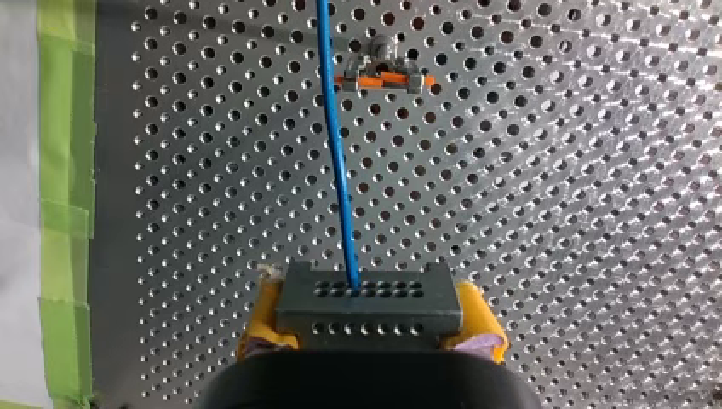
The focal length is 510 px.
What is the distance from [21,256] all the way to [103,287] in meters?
0.071

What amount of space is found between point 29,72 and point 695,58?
1.524 feet

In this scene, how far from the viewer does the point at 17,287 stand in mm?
440

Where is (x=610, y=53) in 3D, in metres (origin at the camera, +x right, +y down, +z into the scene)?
(0.166, -0.111, 0.346)

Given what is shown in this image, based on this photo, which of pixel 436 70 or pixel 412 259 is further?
pixel 412 259

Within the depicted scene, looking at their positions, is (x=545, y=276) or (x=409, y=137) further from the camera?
(x=545, y=276)

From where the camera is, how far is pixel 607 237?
0.399m

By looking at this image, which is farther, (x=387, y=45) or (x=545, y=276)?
(x=545, y=276)

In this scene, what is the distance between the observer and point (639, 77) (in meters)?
0.352

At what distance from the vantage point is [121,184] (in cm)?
39.8

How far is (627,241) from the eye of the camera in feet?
1.304

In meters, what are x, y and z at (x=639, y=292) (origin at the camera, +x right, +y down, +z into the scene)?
(0.222, 0.059, 0.415)

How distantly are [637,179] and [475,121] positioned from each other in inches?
5.09

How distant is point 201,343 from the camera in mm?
452

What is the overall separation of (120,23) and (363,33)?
0.549 feet

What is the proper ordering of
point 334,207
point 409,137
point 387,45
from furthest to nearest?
point 334,207 → point 409,137 → point 387,45

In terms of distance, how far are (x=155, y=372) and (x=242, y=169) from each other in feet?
0.708

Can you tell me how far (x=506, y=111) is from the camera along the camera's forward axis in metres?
0.366

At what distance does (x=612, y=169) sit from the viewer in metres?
0.378

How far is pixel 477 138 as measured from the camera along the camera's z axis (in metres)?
0.371

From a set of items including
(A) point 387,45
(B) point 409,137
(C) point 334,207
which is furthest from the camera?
(C) point 334,207

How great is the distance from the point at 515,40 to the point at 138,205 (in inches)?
12.00

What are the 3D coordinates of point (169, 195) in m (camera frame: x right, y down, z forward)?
(-0.152, -0.019, 0.403)
